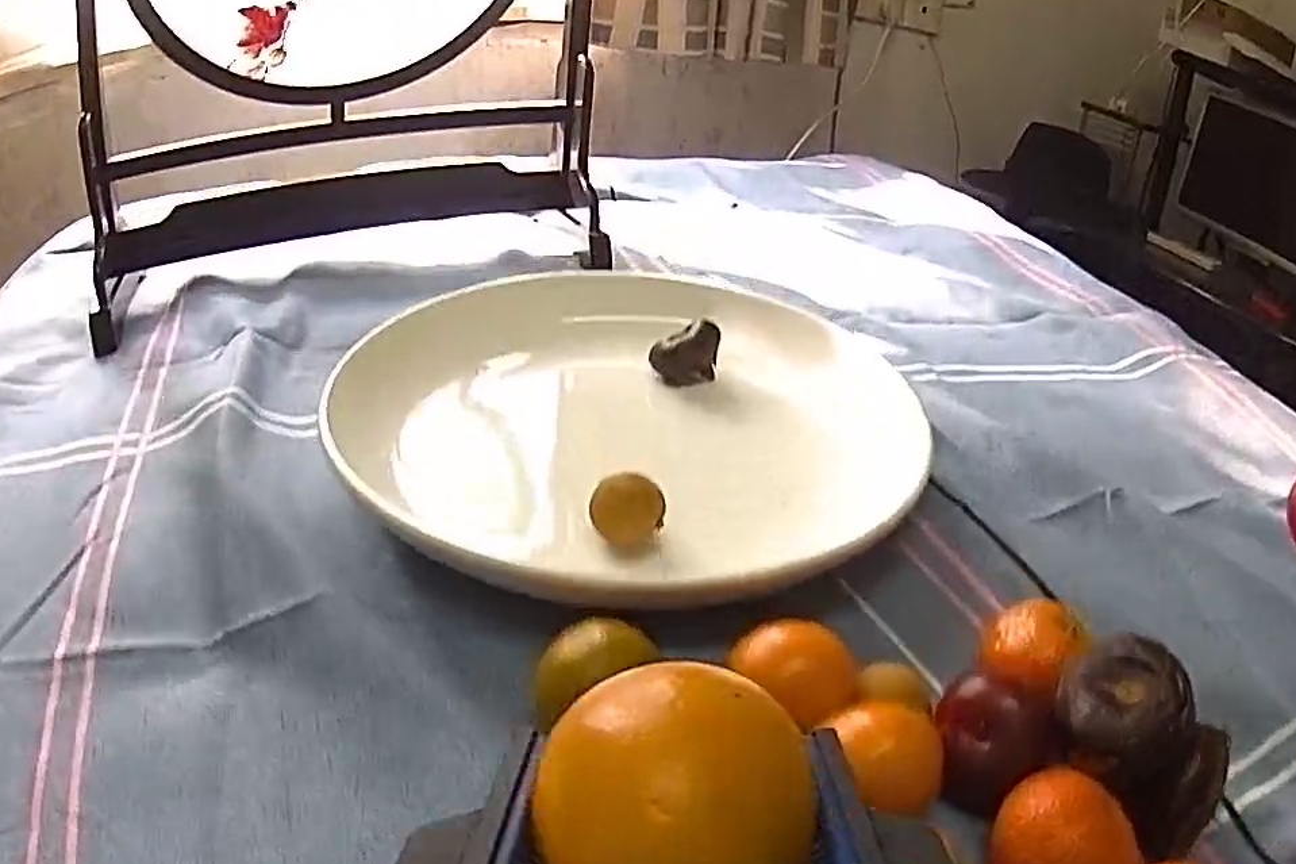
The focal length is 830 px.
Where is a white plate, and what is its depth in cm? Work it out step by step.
Pixel: (475, 419)
Edges: (321, 429), (930, 450)
Apparent span = √((930 − 321)² + (450 − 429)²) = 609 px
Actual span ≈ 24.3 cm
Depth = focal length × actual span / apparent span = 830 × 24.3 / 609 = 33.1 cm
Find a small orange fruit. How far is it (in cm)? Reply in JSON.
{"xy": [895, 749], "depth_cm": 20.8}
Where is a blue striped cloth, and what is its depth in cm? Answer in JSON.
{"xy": [99, 671], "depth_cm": 23.2}
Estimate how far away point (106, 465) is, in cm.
31.9
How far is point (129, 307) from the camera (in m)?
0.47
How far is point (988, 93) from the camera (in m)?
1.35
